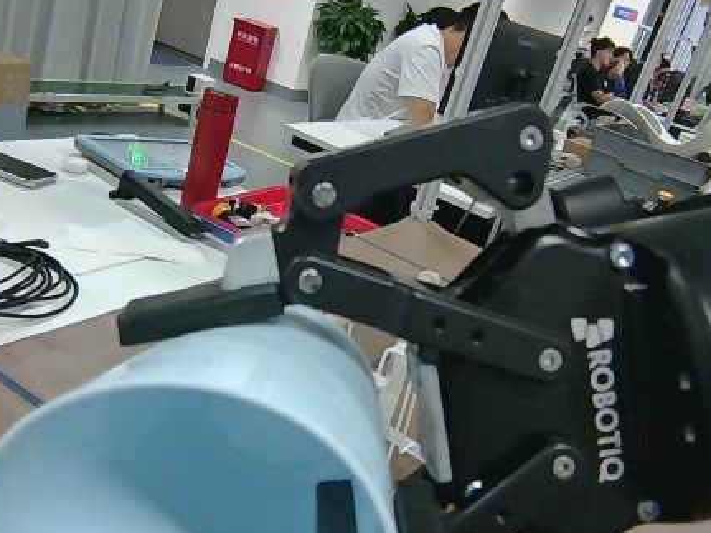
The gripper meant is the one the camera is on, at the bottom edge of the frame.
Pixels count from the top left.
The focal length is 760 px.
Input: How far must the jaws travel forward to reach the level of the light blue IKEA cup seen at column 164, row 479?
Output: 0.04 m
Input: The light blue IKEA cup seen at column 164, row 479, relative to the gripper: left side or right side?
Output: Left
